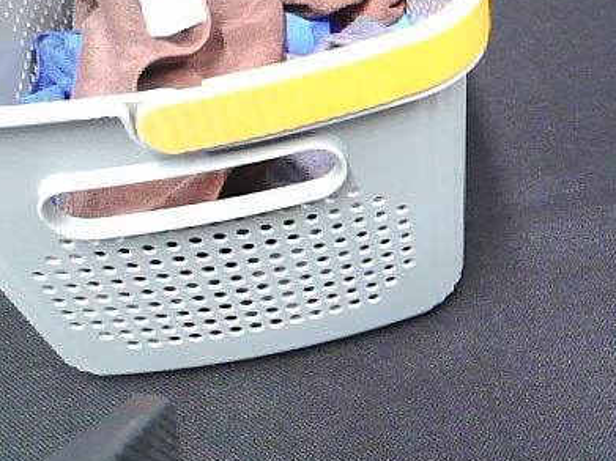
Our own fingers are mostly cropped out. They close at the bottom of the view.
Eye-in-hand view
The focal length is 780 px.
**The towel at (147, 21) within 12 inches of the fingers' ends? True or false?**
false

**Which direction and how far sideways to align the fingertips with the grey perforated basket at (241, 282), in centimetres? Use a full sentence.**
Measured left/right from the fingertips, the grey perforated basket at (241, 282) sits 8.4 centimetres to the left.

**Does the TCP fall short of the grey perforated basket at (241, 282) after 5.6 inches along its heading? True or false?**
true

